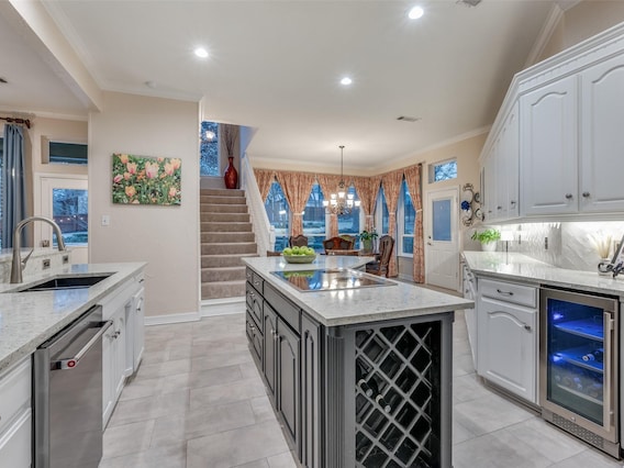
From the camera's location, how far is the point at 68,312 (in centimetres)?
125

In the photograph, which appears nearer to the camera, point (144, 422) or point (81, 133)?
point (144, 422)

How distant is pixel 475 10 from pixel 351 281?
243 centimetres

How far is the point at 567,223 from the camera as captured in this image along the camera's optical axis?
7.93ft

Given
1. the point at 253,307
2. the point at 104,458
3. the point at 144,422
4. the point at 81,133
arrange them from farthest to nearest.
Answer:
the point at 81,133 → the point at 253,307 → the point at 144,422 → the point at 104,458

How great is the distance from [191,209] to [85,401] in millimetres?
3132

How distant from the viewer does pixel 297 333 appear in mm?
1523

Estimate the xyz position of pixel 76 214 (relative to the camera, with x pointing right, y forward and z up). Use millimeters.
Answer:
(-3698, 4901, 303)

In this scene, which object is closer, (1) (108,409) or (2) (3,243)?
(1) (108,409)

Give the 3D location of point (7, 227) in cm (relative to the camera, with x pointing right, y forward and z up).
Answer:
(-417, 429, 8)

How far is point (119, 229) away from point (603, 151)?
4697 millimetres

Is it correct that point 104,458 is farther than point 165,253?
No

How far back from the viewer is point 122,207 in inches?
154

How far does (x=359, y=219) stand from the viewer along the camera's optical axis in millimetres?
8769

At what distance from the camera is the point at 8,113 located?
4.39m

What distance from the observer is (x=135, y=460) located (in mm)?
1698

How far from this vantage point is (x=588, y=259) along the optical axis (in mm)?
2239

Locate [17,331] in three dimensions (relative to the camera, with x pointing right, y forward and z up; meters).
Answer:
(-0.99, 1.05, -0.33)

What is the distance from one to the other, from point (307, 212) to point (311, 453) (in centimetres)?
709

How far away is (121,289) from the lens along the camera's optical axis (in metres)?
2.13

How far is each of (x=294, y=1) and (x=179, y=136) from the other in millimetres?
2403

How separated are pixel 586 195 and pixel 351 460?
7.05ft

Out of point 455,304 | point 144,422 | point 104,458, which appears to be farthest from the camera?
point 144,422
